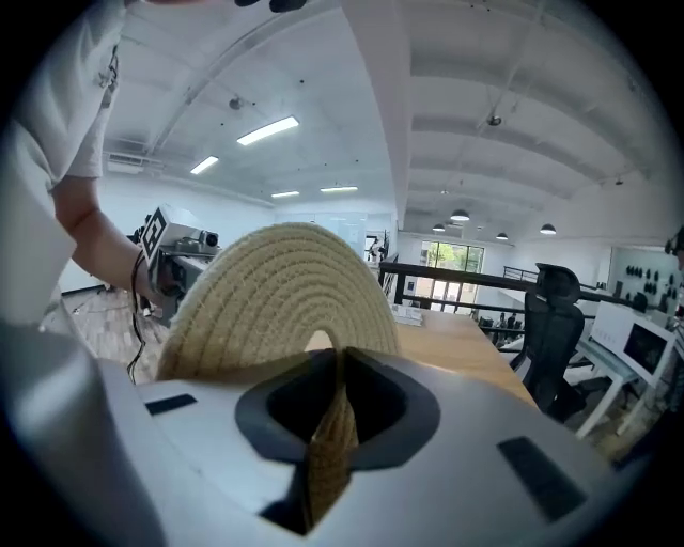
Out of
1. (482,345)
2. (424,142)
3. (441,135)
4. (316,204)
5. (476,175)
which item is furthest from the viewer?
(316,204)

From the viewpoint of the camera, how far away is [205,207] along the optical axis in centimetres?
413.4

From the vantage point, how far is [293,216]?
6102 millimetres

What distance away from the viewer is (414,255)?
6.77 metres

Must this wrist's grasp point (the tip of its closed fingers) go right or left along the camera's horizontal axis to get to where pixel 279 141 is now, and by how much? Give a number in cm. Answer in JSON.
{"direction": "left", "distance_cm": 150.8}

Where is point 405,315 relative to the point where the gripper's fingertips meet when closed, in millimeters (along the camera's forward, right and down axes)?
(690, 343, 179)

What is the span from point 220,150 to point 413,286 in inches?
351.86

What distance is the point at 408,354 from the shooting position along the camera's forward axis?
0.53m

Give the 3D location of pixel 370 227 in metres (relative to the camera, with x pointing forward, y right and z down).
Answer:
(5.584, 1.030, -1.575)

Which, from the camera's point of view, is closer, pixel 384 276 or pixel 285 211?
pixel 384 276

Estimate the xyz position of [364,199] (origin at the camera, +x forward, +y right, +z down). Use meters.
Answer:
(5.379, 0.832, -2.536)

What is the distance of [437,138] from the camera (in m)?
2.54

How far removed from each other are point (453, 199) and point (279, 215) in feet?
22.78

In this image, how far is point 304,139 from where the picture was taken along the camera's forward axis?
3.17 meters

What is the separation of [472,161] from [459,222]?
3353mm

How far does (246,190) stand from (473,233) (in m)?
9.07

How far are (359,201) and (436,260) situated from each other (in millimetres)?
4198

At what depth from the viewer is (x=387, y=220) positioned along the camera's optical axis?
17.695 ft

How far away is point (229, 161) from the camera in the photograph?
3.81 meters

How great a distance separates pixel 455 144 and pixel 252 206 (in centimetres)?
672.5

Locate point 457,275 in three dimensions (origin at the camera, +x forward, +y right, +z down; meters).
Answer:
(0.998, 0.823, 0.027)

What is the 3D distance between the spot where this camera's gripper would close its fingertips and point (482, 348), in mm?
791

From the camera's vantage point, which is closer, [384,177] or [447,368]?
[447,368]

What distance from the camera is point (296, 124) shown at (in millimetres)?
1737

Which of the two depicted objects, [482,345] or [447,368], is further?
[482,345]

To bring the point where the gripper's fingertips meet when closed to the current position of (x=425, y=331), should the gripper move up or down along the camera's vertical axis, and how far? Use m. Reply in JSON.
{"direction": "down", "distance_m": 0.234}

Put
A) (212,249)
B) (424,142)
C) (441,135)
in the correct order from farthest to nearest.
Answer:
(424,142)
(441,135)
(212,249)
